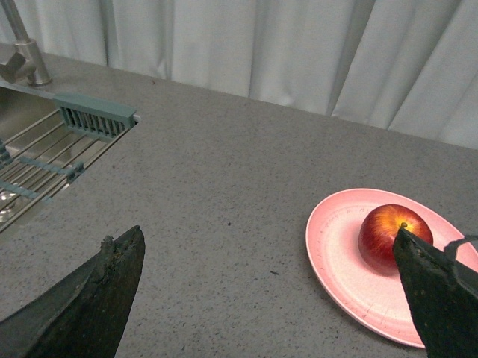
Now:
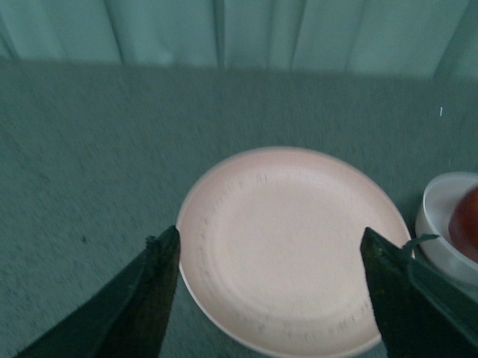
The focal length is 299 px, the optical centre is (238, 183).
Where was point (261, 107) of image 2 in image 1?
[362, 156]
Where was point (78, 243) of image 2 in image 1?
[225, 225]
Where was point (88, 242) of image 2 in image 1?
[232, 227]
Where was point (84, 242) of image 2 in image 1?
[229, 225]
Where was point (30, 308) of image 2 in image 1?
[196, 260]
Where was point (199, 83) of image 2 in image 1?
[311, 127]
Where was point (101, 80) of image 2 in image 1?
[234, 109]
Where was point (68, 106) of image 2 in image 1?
[211, 124]
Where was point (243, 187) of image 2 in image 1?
[351, 214]
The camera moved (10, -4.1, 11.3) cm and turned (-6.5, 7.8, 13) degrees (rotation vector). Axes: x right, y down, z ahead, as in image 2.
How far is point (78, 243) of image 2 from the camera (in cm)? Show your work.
In image 1: (225, 225)
Lens distortion: small
Without the rotation = (225, 225) rotated by (6.5, -7.8, -13) degrees = (190, 198)
Disparity in x = 190 - 78 = 112 px
Pixels from centre = 190 - 238 = -48 px
Depth = (focal length * move right - pixels from centre * move ahead) / disparity = (299 * 10 - (-48) * 11.3) / 112 = (2990 - (-542.4)) / 112 = 3532.4 / 112 = 31.5 cm
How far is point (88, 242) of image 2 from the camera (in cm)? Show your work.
In image 1: (232, 227)
Lens distortion: small
Without the rotation = (232, 227) rotated by (6.5, -7.8, -13) degrees = (198, 198)
Disparity in x = 198 - 88 = 110 px
Pixels from centre = 198 - 238 = -40 px
Depth = (focal length * move right - pixels from centre * move ahead) / disparity = (299 * 10 - (-40) * 11.3) / 110 = (2990 - (-452)) / 110 = 3442 / 110 = 31.3 cm
